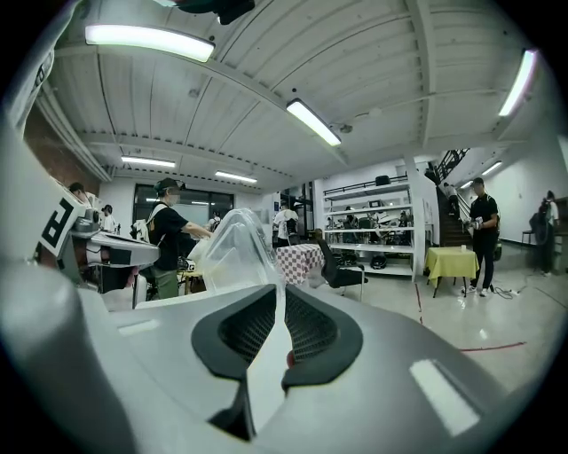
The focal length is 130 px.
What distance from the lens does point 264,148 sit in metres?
2.84

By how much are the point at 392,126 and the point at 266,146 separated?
265.3 cm

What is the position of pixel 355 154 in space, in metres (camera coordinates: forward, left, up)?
(3.025, -1.856, 1.765)

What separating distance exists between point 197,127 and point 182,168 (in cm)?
200.4

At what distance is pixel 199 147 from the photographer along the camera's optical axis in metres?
2.49

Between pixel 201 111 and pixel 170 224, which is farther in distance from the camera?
pixel 201 111

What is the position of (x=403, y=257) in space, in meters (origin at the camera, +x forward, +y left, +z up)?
(2.510, -2.830, -0.826)

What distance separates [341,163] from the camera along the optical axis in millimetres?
3468

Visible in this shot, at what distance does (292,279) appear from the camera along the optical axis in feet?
6.88

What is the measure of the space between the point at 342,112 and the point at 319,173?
227.7 cm

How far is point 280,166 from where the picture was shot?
3.79 metres

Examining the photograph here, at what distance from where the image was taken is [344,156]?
3.14 metres

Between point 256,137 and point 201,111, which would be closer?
point 201,111

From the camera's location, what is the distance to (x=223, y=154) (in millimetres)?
2931

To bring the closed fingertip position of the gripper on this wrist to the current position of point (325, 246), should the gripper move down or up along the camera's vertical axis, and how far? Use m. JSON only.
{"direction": "down", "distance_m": 0.244}

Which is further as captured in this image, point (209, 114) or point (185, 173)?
point (185, 173)

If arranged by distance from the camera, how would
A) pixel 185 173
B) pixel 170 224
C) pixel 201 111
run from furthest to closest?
1. pixel 185 173
2. pixel 201 111
3. pixel 170 224

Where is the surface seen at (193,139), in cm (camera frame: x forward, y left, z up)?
(217.8, 184.9, 169.9)

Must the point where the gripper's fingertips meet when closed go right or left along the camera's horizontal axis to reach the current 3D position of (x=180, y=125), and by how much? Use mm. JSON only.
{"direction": "left", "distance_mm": 1824}

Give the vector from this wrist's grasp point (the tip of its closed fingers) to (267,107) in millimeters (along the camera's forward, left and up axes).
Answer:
(1581, 240, 1824)

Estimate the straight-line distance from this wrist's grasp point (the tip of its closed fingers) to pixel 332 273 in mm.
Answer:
1678

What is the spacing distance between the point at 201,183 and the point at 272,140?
3.18m

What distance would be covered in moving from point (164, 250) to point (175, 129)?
2.33m

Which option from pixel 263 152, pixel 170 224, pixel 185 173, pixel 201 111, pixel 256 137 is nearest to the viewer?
pixel 170 224

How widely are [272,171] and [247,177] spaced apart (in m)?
0.83

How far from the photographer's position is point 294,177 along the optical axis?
183.72 inches

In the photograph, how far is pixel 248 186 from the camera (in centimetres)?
524.2
